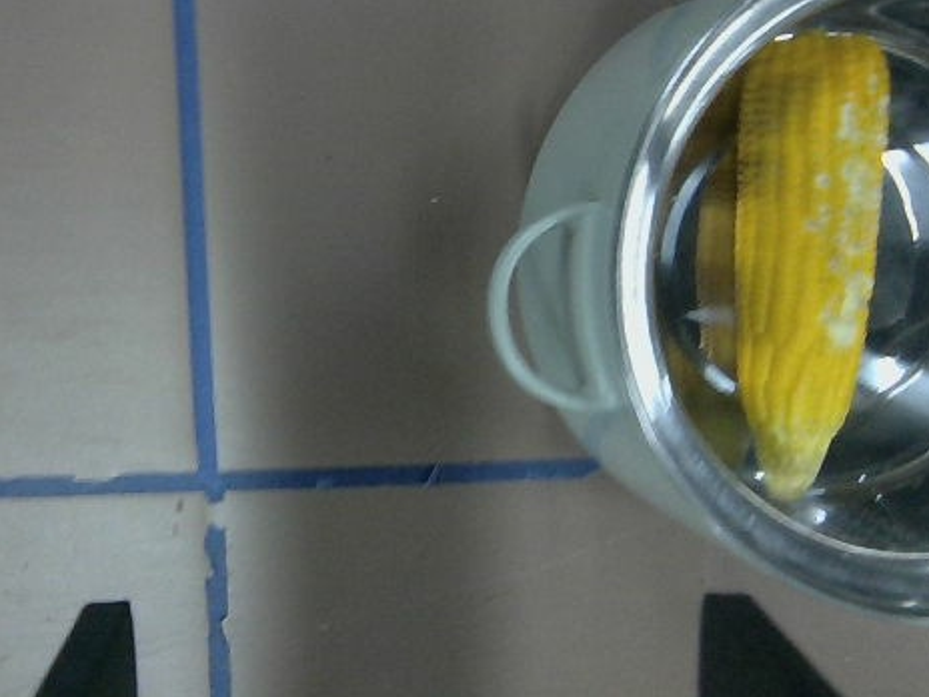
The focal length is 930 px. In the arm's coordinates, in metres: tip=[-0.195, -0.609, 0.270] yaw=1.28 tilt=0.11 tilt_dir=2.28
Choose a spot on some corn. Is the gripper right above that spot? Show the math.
Corn: pixel (815, 89)
Going straight down, the gripper lands at: (336, 398)
Error right in the image: about 0.175 m
Error up in the image: about 0.123 m
Image right, in the arm's axes = (cos(yaw), sin(yaw)) = (cos(1.28), sin(1.28)) = (0.287, 0.958)
Image up, in the arm's axes = (-sin(yaw), cos(yaw)) = (-0.958, 0.287)
Move = error right * image right + error up * image up = 0.175 * (0.287, 0.958) + 0.123 * (-0.958, 0.287) = (-0.068, 0.203) m
New position = tip + move = (-0.195, -0.609) + (-0.068, 0.203) = (-0.263, -0.406) m
Distance to move = sqrt((-0.068)^2 + 0.203^2) = 0.214 m
Lined up (within 0.02 m)? 0.214 >= 0.02, so no
